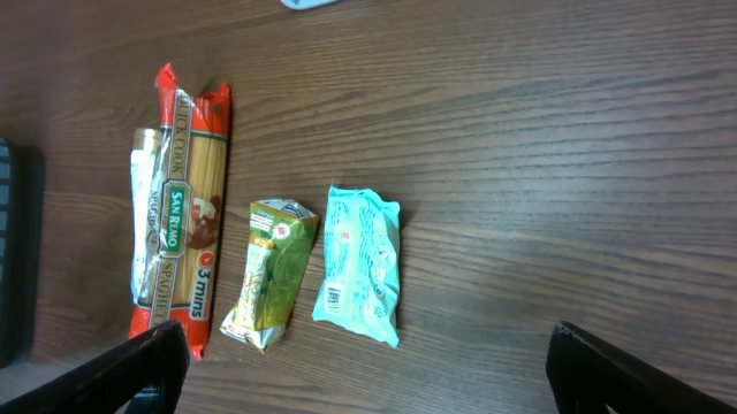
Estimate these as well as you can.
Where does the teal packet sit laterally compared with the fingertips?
0.2 inches to the left
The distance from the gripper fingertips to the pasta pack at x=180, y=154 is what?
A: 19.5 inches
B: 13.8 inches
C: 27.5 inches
B
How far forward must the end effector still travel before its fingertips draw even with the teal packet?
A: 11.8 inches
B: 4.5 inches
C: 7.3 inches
C
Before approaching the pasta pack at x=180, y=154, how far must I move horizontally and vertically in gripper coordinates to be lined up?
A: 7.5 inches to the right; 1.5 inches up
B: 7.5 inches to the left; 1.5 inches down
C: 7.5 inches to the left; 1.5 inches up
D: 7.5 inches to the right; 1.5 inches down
B
